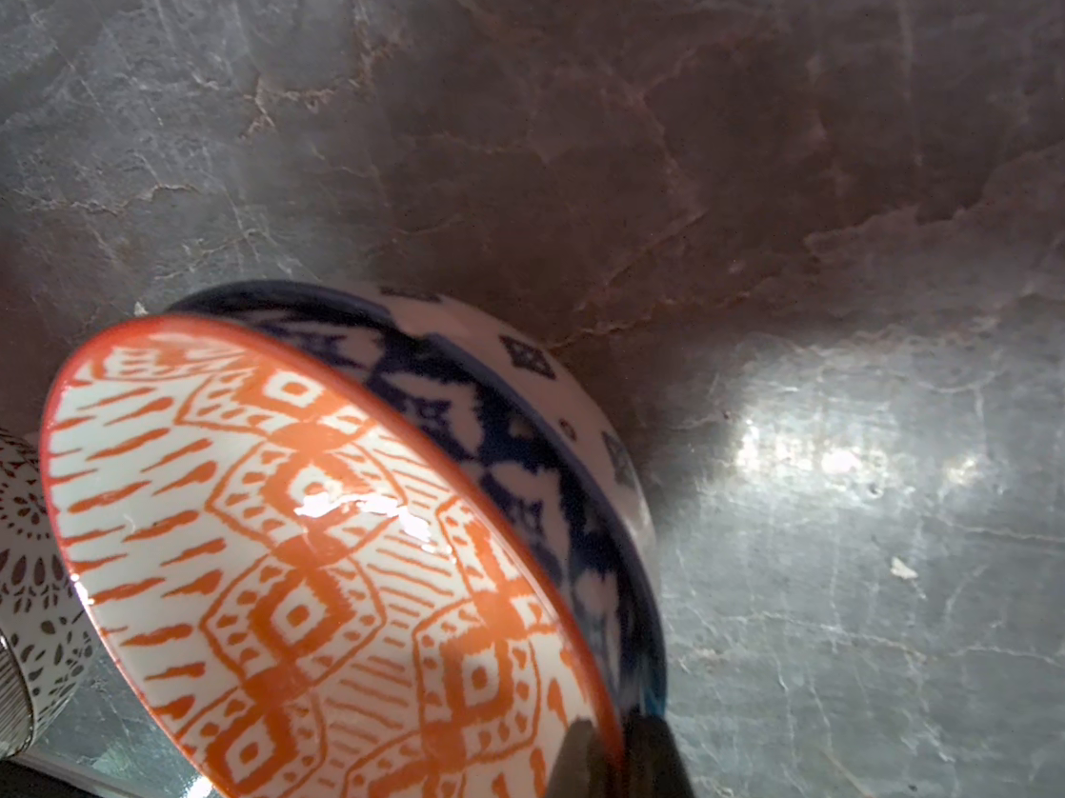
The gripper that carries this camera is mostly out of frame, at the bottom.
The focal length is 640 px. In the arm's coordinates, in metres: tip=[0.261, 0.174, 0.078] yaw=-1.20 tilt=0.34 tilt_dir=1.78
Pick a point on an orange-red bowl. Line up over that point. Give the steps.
Orange-red bowl: at (319, 585)
Where the gripper would land: (708, 501)
Gap right in the image ≈ -0.086 m
Gap up in the image ≈ -0.018 m
Image right, in the arm's axes = (cos(yaw), sin(yaw)) = (cos(-1.20), sin(-1.20)) = (0.362, -0.932)
Image up, in the arm's axes = (-sin(yaw), cos(yaw)) = (0.932, 0.362)
Move = gap right × image right + gap up × image up = -0.086 × (0.362, -0.932) + (-0.018) × (0.932, 0.362) = (-0.048, 0.074) m
New position = tip + move = (0.261, 0.174) + (-0.048, 0.074) = (0.213, 0.248) m
Length of the move = √((-0.048)² + 0.074²) = 0.088 m
Lined up before moving (within 0.02 m)? 0.088 ≥ 0.02, so no
